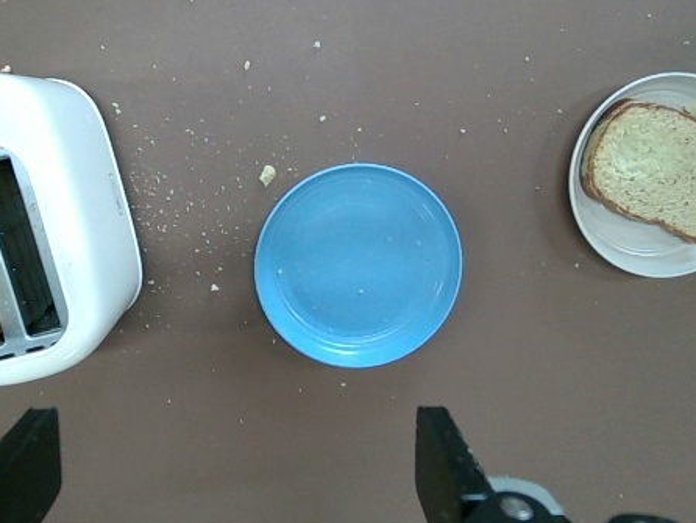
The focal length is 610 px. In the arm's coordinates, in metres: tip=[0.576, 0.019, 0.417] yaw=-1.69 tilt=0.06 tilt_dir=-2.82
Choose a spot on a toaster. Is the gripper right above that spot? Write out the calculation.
Toaster: pixel (14, 141)
Where the gripper would land: (256, 194)
Gap right in the image ~ -0.162 m
Gap up in the image ~ 0.064 m
Image right, in the arm's axes = (cos(yaw), sin(yaw)) = (cos(-1.69), sin(-1.69)) = (-0.119, -0.993)
Image up, in the arm's axes = (-sin(yaw), cos(yaw)) = (0.993, -0.119)
Move = gap right * image right + gap up * image up = -0.162 * (-0.119, -0.993) + 0.064 * (0.993, -0.119) = (0.083, 0.153) m
New position = tip + move = (0.576, 0.019) + (0.083, 0.153) = (0.659, 0.172) m
Distance to move = sqrt(0.083**2 + 0.153**2) = 0.174 m
Lined up (within 0.02 m)? 0.174 >= 0.02, so no
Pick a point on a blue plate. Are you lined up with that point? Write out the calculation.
Blue plate: pixel (358, 253)
Where the gripper would land: (256, 194)
Gap right in the image ~ 0.097 m
Gap up in the image ~ -0.060 m
Image right, in the arm's axes = (cos(yaw), sin(yaw)) = (cos(-1.69), sin(-1.69)) = (-0.119, -0.993)
Image up, in the arm's axes = (-sin(yaw), cos(yaw)) = (0.993, -0.119)
Move = gap right * image right + gap up * image up = 0.097 * (-0.119, -0.993) + (-0.060) * (0.993, -0.119) = (-0.071, -0.089) m
New position = tip + move = (0.576, 0.019) + (-0.071, -0.089) = (0.505, -0.070) m
Distance to move = sqrt((-0.071)**2 + (-0.089)**2) = 0.114 m
Lined up (within 0.02 m)? 0.114 >= 0.02, so no
